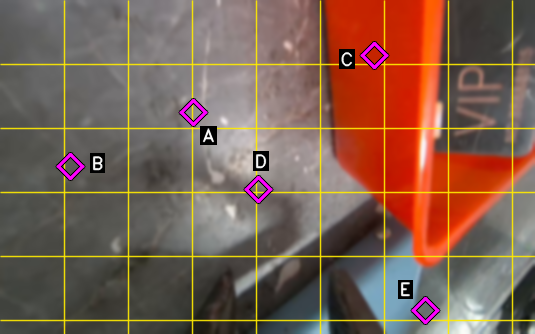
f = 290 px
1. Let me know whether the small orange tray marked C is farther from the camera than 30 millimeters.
yep
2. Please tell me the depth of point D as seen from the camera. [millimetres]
94 millimeters
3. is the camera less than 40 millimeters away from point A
nope
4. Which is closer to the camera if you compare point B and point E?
point B
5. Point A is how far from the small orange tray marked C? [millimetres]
47 millimeters
